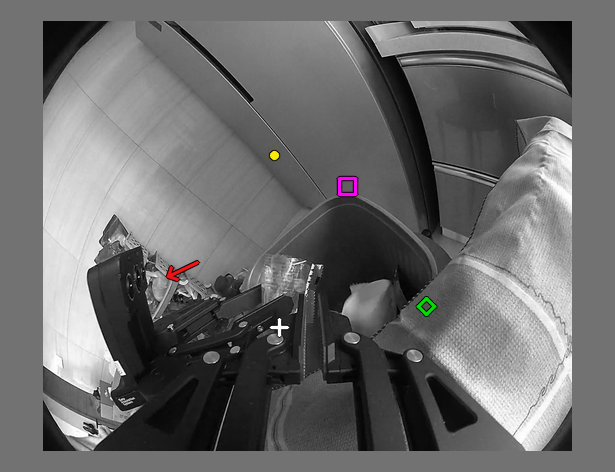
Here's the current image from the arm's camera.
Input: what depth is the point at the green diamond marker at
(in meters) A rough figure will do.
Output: About 0.10 m.
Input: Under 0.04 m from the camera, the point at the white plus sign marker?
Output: No.
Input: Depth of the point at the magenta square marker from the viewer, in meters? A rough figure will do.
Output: About 0.79 m.
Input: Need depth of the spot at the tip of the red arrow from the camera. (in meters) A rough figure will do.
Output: About 0.86 m.
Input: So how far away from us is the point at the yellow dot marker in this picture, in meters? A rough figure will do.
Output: About 0.96 m.
